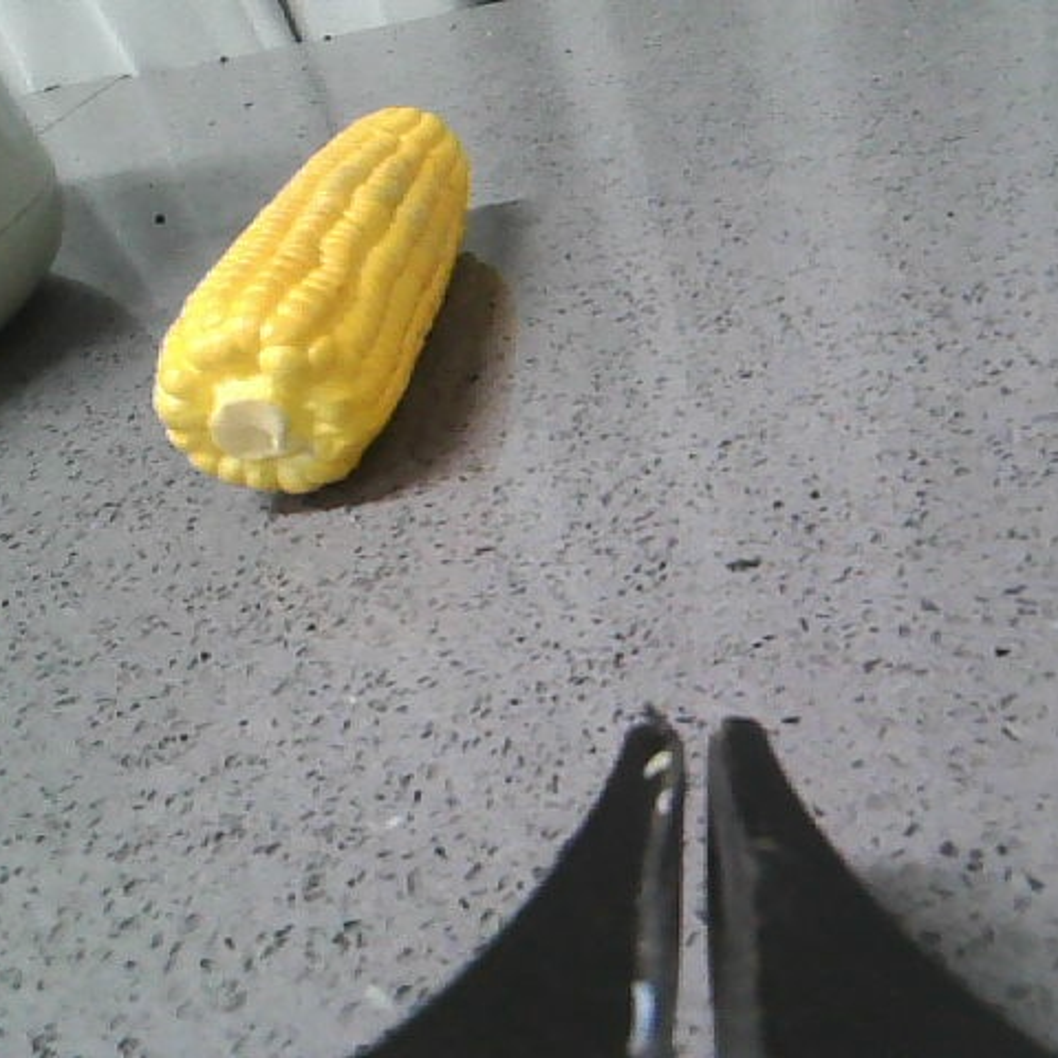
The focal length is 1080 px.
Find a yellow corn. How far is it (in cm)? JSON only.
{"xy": [289, 353], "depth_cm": 21.7}
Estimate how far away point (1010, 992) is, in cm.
13.1
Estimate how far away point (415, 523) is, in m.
0.231
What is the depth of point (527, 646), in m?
0.195
